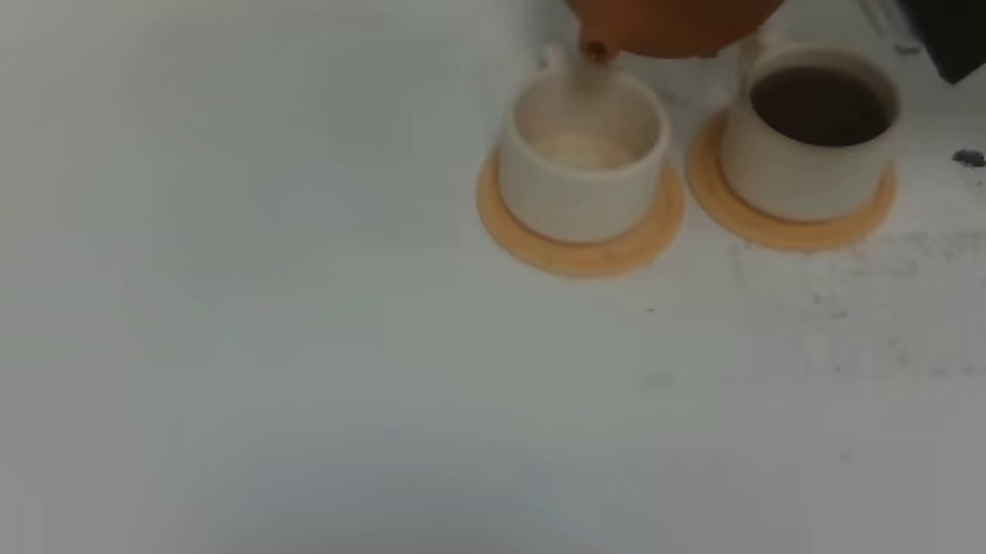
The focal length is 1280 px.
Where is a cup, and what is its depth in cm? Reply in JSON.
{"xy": [587, 134], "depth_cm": 46.1}
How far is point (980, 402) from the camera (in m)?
0.41
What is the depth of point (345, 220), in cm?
45.5
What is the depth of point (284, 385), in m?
0.41
